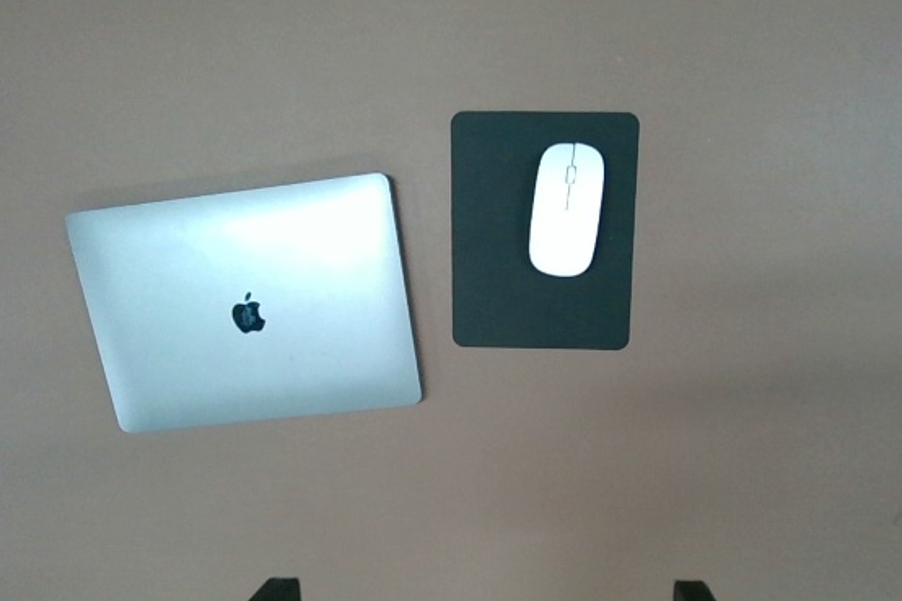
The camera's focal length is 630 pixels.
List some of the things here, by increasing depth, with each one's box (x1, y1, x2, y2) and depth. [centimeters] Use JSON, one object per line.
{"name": "white computer mouse", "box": [529, 143, 604, 277], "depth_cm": 54.1}
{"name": "silver laptop", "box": [67, 174, 422, 432], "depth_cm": 58.4}
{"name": "black mouse pad", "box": [451, 112, 638, 350], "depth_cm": 58.5}

